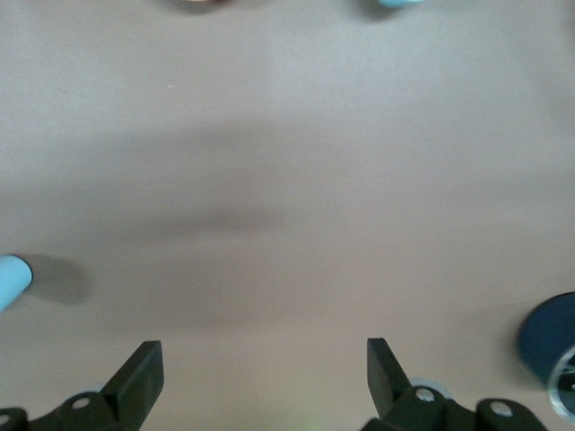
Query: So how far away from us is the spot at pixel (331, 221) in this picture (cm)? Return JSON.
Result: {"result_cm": 47.5}
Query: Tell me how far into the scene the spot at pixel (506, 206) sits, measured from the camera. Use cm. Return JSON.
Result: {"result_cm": 46.3}
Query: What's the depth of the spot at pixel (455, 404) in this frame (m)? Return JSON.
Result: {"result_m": 0.106}
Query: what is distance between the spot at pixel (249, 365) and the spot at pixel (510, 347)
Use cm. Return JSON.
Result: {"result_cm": 41.5}
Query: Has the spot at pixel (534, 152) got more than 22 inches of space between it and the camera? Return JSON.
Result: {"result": false}
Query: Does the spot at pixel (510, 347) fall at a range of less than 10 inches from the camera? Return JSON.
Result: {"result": false}
